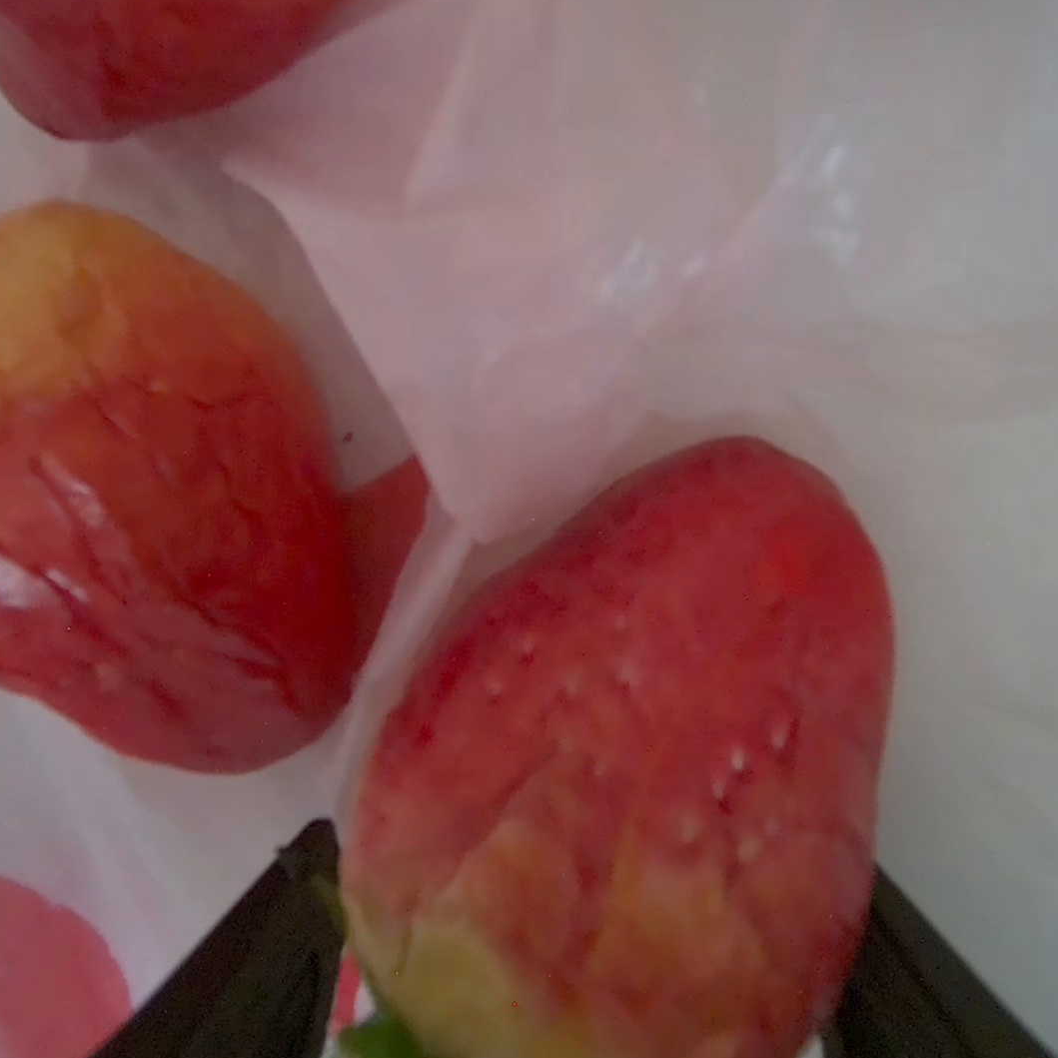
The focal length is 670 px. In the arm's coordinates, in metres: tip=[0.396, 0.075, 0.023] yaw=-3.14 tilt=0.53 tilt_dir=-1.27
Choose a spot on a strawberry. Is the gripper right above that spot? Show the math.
Strawberry: at (606, 857)
Going straight down, the gripper lands at: (560, 854)
Gap right in the image: about 0.010 m
Gap up in the image: about 0.015 m
Image right, in the arm's axes = (cos(yaw), sin(yaw)) = (cos(-3.14), sin(-3.14)) = (-1.000, -0.002)
Image up, in the arm's axes = (-sin(yaw), cos(yaw)) = (0.002, -1.000)
Move = gap right * image right + gap up * image up = 0.010 * (-1.000, -0.002) + 0.015 * (0.002, -1.000) = (-0.010, -0.015) m
Target = tip + move = (0.396, 0.075) + (-0.010, -0.015) = (0.386, 0.060) m
Length of the move = sqrt((-0.010)^2 + (-0.015)^2) = 0.018 m
Lined up (within 0.02 m)? 0.018 < 0.02, so yes
